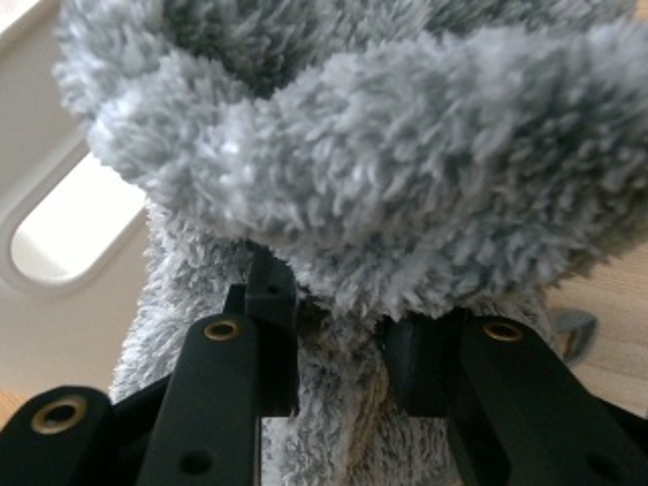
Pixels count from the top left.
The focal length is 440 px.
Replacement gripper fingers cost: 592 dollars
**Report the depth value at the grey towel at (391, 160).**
Maybe 56 mm.

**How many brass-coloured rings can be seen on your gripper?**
Three

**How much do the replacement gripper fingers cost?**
592 dollars

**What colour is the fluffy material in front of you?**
The fluffy material is grey.

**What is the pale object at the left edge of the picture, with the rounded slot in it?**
It looks like part of a white or cream plastic bin or basket with a slot-shaped opening.

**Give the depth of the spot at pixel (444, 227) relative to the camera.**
The camera is 64 mm from the spot at pixel (444, 227).

